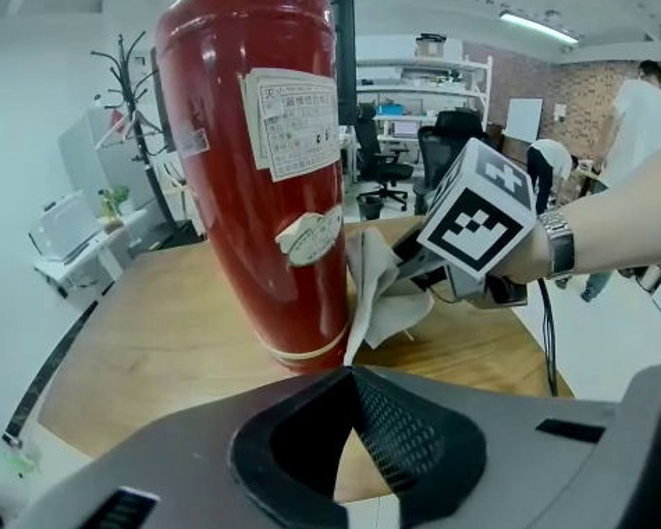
<question>camera to the white label at pixel (x=294, y=116) distance pls
(Unit: mm) Just the number.</question>
<answer>102</answer>
<question>camera to the surface at (x=402, y=156) distance pls
(Unit: mm) Just the number.</question>
<answer>2541</answer>
<question>camera to the surface at (x=233, y=134) distance pls
(Unit: mm) Just the number.</question>
<answer>98</answer>
<question>camera to the surface at (x=401, y=284) distance pls
(Unit: mm) Just the number.</question>
<answer>222</answer>
<question>camera to the surface at (x=280, y=212) distance pls
(Unit: mm) Just the number.</question>
<answer>131</answer>
<question>camera to the surface at (x=446, y=191) distance pls
(Unit: mm) Just the number.</question>
<answer>138</answer>
<question>Is the surface at (x=489, y=248) less than 80 millimetres from the camera?</question>
<answer>no</answer>
<question>please estimate depth for the surface at (x=447, y=169)
(Unit: mm) Just the number.</question>
<answer>1207</answer>
